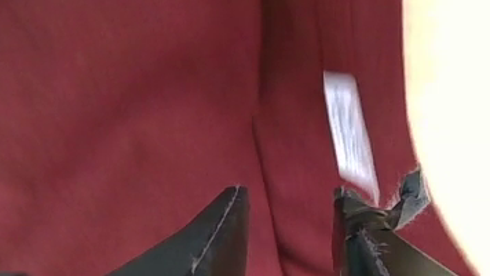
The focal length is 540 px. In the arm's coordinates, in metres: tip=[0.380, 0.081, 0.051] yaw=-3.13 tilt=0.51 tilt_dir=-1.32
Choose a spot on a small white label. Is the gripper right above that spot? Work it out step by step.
Small white label: at (340, 86)
Spot straight below the gripper: (303, 151)
Gap right in the image ≈ 0.012 m
Gap up in the image ≈ 0.023 m
Image right, in the arm's axes = (cos(yaw), sin(yaw)) = (cos(-3.13), sin(-3.13)) = (-1.000, -0.012)
Image up, in the arm's axes = (-sin(yaw), cos(yaw)) = (0.012, -1.000)
Move = gap right × image right + gap up × image up = 0.012 × (-1.000, -0.012) + 0.023 × (0.012, -1.000) = (-0.012, -0.023) m
Goal = tip + move = (0.380, 0.081) + (-0.012, -0.023) = (0.368, 0.058) m
Distance to move = √((-0.012)² + (-0.023)²) = 0.026 m
Lined up (within 0.02 m)? 0.026 ≥ 0.02, so no
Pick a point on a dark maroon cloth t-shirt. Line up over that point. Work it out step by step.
Dark maroon cloth t-shirt: at (105, 20)
Spot straight below the gripper: (303, 151)
Gap right in the image ≈ -0.062 m
Gap up in the image ≈ 0.044 m
Image right, in the arm's axes = (cos(yaw), sin(yaw)) = (cos(-3.13), sin(-3.13)) = (-1.000, -0.012)
Image up, in the arm's axes = (-sin(yaw), cos(yaw)) = (0.012, -1.000)
Move = gap right × image right + gap up × image up = -0.062 × (-1.000, -0.012) + 0.044 × (0.012, -1.000) = (0.063, -0.043) m
Goal = tip + move = (0.380, 0.081) + (0.063, -0.043) = (0.443, 0.038) m
Distance to move = √(0.063² + (-0.043)²) = 0.076 m
Lined up already (within 0.02 m)? 0.076 ≥ 0.02, so no
